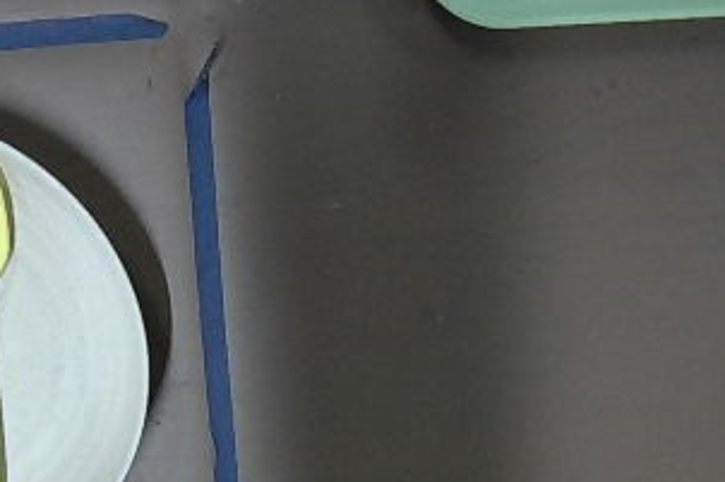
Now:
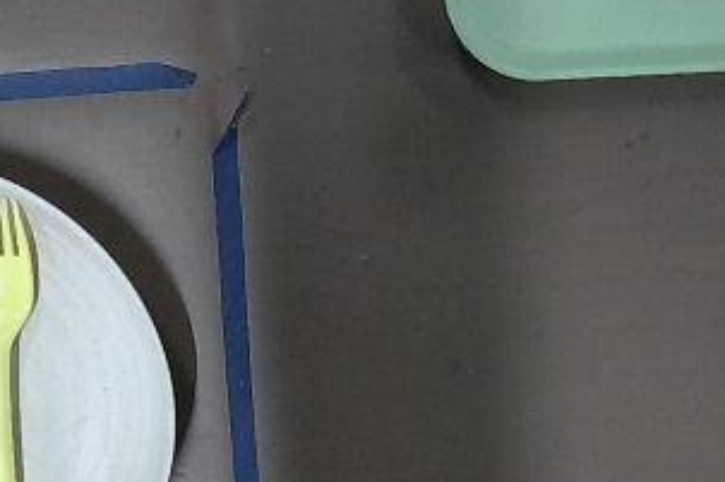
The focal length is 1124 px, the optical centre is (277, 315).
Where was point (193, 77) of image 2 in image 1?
[164, 27]
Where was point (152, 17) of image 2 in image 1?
out of view
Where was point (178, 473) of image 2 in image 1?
[154, 421]
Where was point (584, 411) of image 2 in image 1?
[554, 357]
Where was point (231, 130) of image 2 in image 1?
[202, 80]
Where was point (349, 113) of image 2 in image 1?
[318, 62]
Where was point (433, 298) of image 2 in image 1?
[403, 246]
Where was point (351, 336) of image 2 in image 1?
[323, 284]
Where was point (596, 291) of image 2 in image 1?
[565, 238]
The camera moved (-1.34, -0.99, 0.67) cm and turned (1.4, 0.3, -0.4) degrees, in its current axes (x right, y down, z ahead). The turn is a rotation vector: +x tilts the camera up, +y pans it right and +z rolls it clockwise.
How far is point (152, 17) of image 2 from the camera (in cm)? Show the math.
In image 1: out of view, so can't triangulate
Depth by eye ≈ 42.0 cm
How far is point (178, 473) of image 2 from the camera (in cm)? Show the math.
In image 1: (154, 421)
Lens distortion: small
With the camera's turn undone = (154, 421) rotated by (-1.4, -0.3, 0.4) degrees = (147, 448)
Disparity in x = 147 − 178 = -31 px
Pixels from centre = 147 − 277 = -130 px
Depth = (focal length × move right − pixels from centre × move ahead) ÷ disparity = (1124 × (-1.34) − (-130) × 0.67) ÷ (-31) = (-1506.16 − (-87.1)) ÷ (-31) = -1419.06 ÷ (-31) = 45.8 cm
